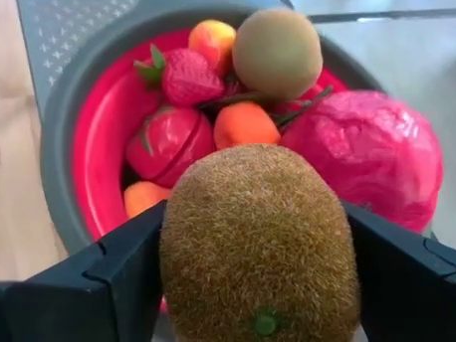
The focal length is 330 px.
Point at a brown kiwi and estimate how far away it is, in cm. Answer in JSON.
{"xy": [257, 248], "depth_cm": 7.2}
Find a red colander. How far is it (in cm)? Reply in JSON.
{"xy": [105, 123], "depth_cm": 17.5}
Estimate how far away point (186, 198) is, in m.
0.08
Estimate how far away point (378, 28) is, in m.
2.05
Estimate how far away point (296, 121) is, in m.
0.17
